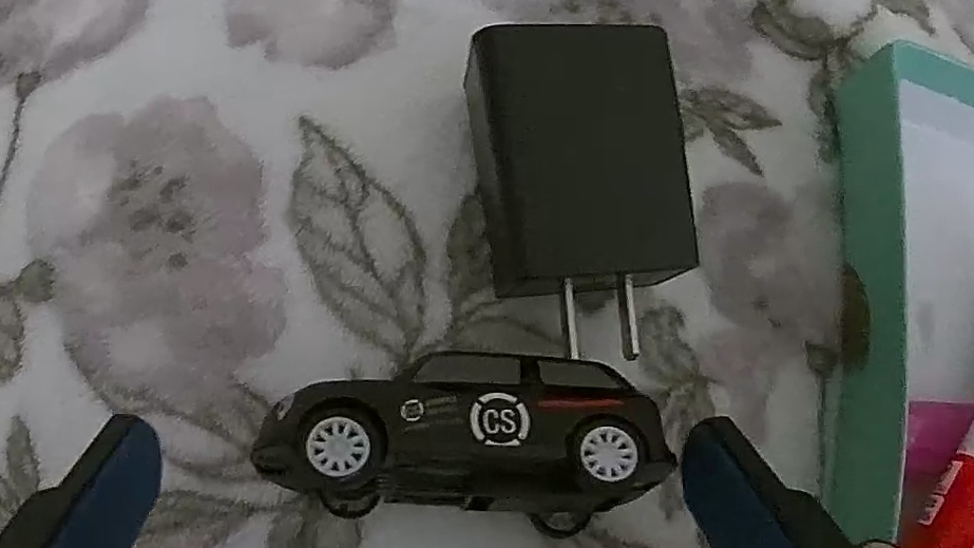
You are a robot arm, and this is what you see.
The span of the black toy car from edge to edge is three centimetres.
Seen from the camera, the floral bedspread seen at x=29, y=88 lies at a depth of fifteen centimetres.
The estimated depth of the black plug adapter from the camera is twelve centimetres.
